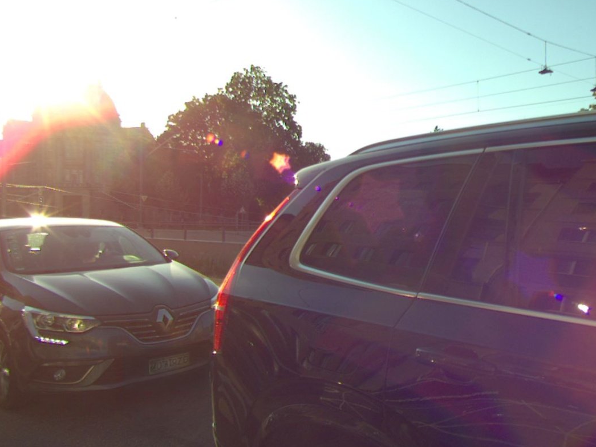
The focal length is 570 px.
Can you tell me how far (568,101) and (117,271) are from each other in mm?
4414

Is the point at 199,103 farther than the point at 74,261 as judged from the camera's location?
Yes

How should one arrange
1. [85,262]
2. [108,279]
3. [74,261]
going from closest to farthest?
[108,279] < [85,262] < [74,261]

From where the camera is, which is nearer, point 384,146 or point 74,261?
point 384,146

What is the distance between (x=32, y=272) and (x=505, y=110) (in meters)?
4.60

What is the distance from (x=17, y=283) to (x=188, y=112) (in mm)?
72588

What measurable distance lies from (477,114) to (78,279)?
4.06 metres

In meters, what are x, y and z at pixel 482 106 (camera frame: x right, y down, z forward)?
(0.59, -0.36, 1.76)

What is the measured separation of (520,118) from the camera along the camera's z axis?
1629mm

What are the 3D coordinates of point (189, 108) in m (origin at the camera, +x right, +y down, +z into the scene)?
(-13.53, -14.23, 75.05)

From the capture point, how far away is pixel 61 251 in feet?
24.1

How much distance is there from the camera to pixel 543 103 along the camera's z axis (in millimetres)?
1507

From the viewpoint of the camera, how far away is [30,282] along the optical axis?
482 cm

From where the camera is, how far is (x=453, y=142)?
1702 mm

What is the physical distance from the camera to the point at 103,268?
17.9 feet

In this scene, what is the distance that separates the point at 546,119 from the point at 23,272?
15.5ft

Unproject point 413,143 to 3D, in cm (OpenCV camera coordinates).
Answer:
(35, -23, 167)

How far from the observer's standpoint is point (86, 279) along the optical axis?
504cm

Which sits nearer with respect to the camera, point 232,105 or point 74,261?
point 74,261

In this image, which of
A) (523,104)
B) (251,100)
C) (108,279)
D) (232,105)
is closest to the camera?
(523,104)

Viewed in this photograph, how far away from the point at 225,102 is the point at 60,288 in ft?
212

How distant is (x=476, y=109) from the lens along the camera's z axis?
173 cm

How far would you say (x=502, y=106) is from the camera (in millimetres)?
1570
